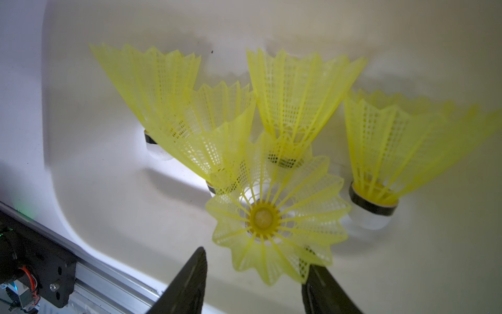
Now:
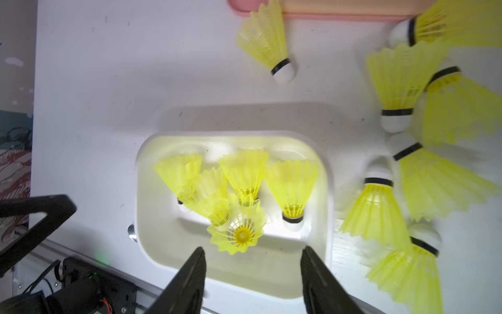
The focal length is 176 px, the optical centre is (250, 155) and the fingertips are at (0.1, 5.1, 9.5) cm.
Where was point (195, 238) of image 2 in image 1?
[174, 207]
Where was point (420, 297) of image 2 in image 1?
out of view
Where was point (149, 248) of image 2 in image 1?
[78, 217]
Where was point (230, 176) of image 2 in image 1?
[263, 98]
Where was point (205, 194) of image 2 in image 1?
[201, 130]
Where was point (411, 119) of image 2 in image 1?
out of view
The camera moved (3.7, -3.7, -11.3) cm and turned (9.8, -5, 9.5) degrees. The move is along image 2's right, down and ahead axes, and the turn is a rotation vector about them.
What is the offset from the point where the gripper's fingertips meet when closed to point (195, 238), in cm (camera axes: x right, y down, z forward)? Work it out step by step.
In image 1: (174, 207)
Lens distortion: small, but non-square pixels can throw off triangulation
Depth ≈ 26.8 cm
Right of the camera ≈ -8.4 cm
Down from the camera ≈ 11.8 cm
From the fingertips = (right, down, depth) − fingertips = (-8.4, 11.8, 26.8) − (0.1, 5.1, 9.5) = (-8.5, 6.7, 17.3) cm
Would closing now pinch that exact spot? no
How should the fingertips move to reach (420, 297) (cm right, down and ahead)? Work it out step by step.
In image 1: out of view, so can't triangulate
Depth ≈ 15.4 cm
Right of the camera ≈ 14.9 cm
Down from the camera ≈ 11.6 cm
From the fingertips = (right, down, depth) − fingertips = (14.9, 11.6, 15.4) − (0.1, 5.1, 9.5) = (14.8, 6.5, 5.9) cm
Would closing now pinch that exact spot? no
